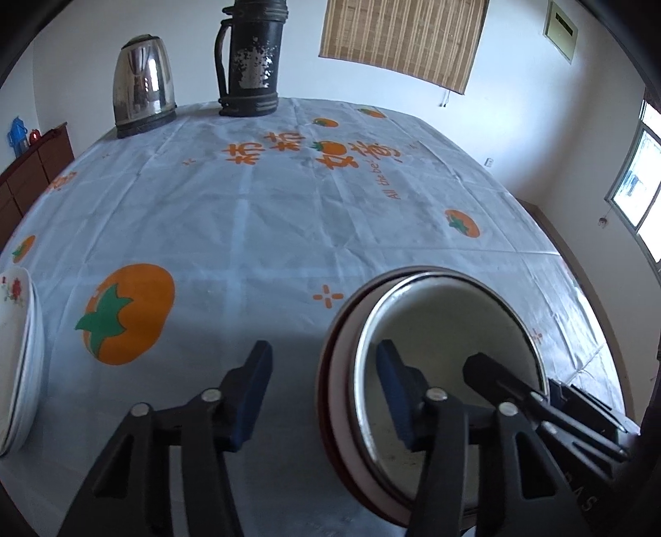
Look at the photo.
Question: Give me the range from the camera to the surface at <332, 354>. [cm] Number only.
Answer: 8.2

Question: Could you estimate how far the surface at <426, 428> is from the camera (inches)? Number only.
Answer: 2.5

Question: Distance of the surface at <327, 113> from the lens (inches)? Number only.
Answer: 19.6

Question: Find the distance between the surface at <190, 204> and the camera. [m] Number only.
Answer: 0.226

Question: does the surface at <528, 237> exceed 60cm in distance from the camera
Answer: no

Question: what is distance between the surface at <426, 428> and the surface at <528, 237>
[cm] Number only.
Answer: 40.1

